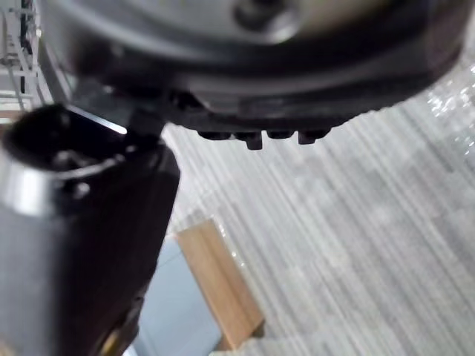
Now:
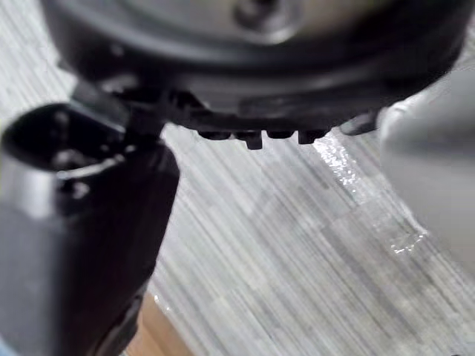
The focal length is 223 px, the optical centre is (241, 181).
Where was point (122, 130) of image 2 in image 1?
moved
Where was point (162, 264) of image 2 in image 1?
[241, 224]
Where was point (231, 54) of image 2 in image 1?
moved
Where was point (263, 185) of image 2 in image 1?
[375, 157]
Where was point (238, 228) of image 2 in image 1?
[331, 200]
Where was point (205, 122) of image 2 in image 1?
on the gripper
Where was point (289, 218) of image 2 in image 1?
[400, 198]
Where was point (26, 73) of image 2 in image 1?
hidden
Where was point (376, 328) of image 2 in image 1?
out of view
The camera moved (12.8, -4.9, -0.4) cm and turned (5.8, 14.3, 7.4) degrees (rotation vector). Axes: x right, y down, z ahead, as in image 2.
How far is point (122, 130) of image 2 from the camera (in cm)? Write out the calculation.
Match in image 1: it moved, so can't triangulate
Depth ≈ 5.9 cm
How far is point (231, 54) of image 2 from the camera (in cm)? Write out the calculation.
Match in image 1: it moved, so can't triangulate
Depth ≈ 4.5 cm
